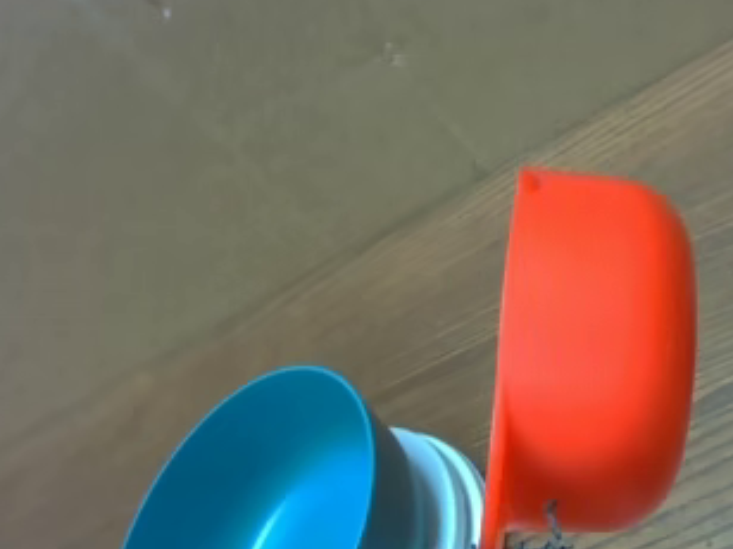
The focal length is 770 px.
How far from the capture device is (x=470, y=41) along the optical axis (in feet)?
1.69

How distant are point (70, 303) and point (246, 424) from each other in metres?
0.35

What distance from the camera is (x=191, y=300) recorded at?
0.70 meters

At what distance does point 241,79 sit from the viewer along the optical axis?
1.817 ft

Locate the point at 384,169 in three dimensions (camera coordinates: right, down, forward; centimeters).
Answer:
(1.6, -7.8, 59.2)

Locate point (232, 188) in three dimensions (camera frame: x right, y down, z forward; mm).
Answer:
(-98, -64, 618)

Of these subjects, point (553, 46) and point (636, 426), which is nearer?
point (636, 426)

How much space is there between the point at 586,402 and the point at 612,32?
0.47 m

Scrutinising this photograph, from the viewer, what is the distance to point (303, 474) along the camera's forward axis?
435 mm

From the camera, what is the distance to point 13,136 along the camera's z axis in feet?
1.98

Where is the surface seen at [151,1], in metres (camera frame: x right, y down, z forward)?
(-0.131, -0.171, 0.523)

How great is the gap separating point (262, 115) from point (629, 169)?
259 mm

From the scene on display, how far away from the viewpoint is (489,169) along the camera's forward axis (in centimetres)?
58.0

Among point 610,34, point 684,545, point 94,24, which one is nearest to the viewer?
point 684,545

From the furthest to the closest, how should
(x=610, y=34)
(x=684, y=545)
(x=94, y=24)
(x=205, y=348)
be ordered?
(x=205, y=348)
(x=94, y=24)
(x=610, y=34)
(x=684, y=545)

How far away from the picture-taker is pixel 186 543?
1.394 feet

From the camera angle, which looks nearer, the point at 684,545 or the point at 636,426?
the point at 636,426

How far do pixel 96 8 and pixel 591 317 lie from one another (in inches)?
20.20

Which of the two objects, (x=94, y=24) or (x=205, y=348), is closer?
(x=94, y=24)

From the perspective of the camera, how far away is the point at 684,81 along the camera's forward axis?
49.3 cm

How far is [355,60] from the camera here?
53.4 centimetres

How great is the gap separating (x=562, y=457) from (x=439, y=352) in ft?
1.36

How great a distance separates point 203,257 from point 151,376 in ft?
0.49
